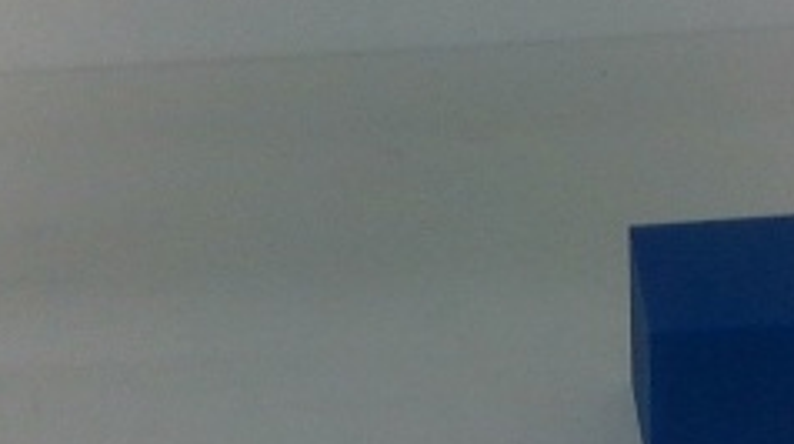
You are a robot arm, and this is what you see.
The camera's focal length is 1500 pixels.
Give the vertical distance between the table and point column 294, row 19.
1.8cm
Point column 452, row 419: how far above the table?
0.0cm
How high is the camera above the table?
25.1cm
